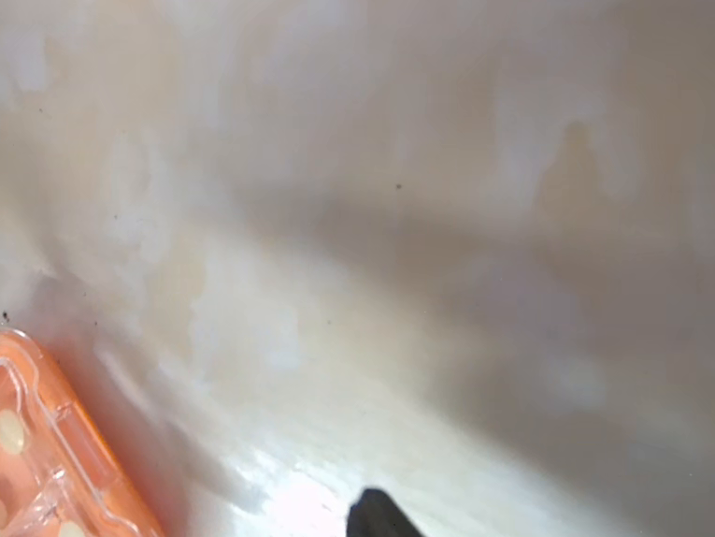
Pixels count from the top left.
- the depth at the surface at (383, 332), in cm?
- About 12.6 cm.
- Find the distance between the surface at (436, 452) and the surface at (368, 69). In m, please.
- That's roughly 0.065 m.
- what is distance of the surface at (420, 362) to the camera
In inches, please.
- It's about 4.9 in away.
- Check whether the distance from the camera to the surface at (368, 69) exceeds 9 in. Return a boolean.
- False
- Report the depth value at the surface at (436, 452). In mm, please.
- Somewhere near 126 mm.
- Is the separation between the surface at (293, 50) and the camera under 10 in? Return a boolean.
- True
